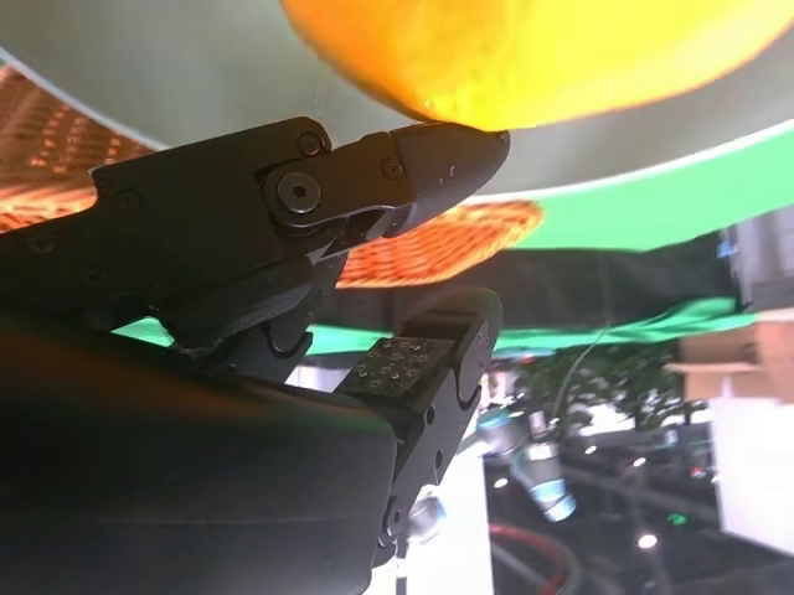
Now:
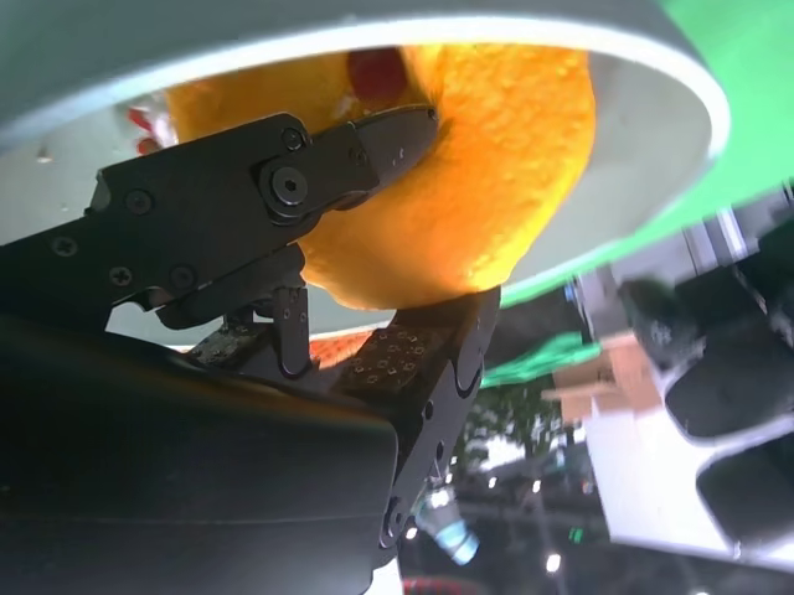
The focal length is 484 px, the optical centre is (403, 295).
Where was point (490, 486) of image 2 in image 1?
[587, 453]
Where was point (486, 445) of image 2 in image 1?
[592, 411]
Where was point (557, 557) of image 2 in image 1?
[653, 537]
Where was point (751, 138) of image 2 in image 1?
out of view
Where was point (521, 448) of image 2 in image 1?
[630, 419]
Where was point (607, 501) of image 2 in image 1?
[724, 491]
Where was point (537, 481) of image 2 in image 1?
[641, 457]
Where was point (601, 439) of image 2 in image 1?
[728, 424]
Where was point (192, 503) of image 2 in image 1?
on the gripper
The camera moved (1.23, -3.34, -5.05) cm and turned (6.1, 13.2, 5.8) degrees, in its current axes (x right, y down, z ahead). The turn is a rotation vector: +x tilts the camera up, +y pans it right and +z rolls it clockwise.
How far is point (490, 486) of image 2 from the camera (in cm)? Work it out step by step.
In image 1: (587, 453)
Lens distortion: small
Without the rotation = (587, 453) rotated by (-6.1, -13.2, -5.8) degrees = (489, 487)
Parallax in x = 489 - 490 = -1 px, too small to triangulate
Depth by eye ≈ 504.6 cm
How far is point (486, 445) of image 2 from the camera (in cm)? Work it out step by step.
In image 1: (592, 411)
Lens distortion: small
Without the rotation = (592, 411) rotated by (-6.1, -13.2, -5.8) degrees = (488, 444)
Parallax in x = 488 - 486 = 2 px, too small to triangulate
Depth by eye ≈ 467.2 cm
